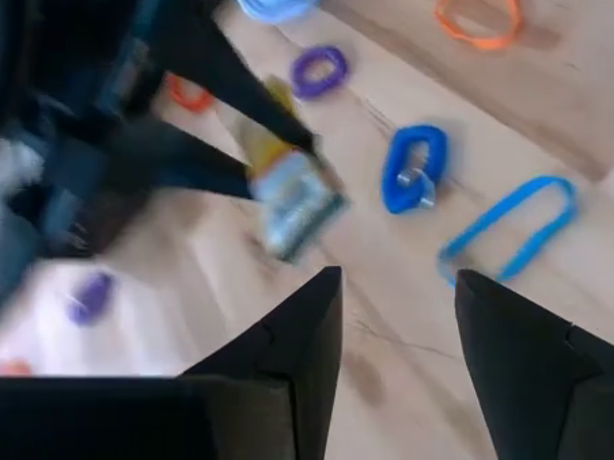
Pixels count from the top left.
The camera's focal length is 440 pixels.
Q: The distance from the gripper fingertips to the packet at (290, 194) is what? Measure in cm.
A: 7.7 cm
